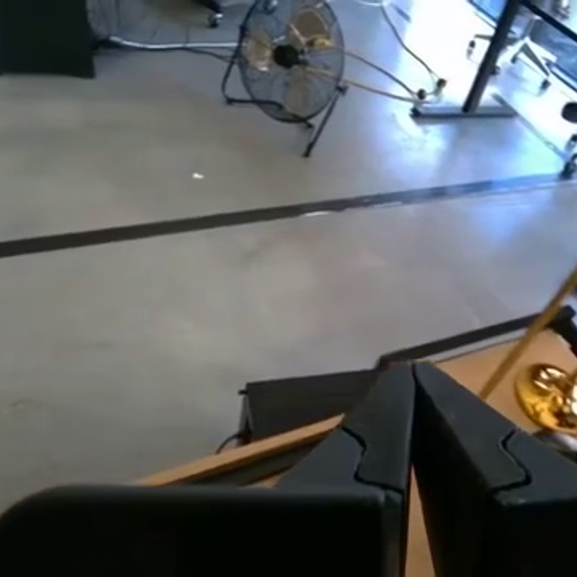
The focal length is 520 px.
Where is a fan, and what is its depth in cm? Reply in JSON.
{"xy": [287, 56], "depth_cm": 221.4}
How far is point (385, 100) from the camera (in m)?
2.902
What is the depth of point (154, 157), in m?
2.057
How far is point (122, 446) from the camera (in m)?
1.273
